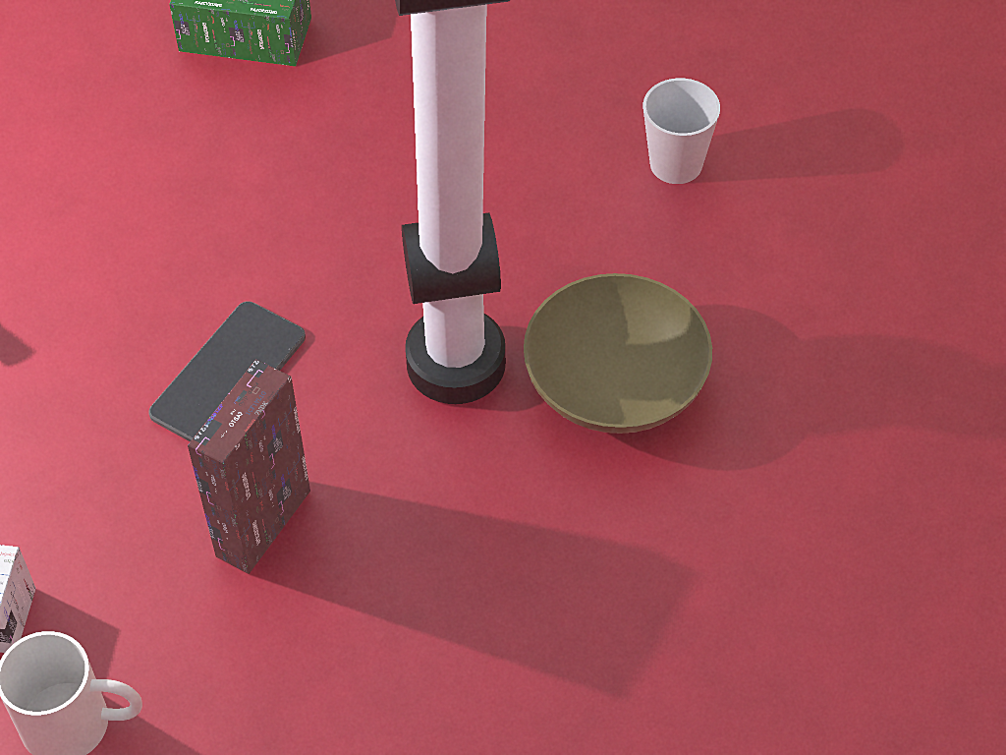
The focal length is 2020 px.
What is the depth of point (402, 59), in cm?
210.6
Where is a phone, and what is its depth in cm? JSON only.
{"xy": [225, 366], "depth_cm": 187.4}
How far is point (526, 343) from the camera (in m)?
1.835
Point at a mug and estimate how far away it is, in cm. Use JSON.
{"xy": [49, 684], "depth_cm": 169.0}
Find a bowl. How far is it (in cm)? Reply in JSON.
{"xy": [617, 352], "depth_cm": 188.4}
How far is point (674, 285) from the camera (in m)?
1.933
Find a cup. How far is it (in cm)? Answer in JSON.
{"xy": [679, 128], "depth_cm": 201.5}
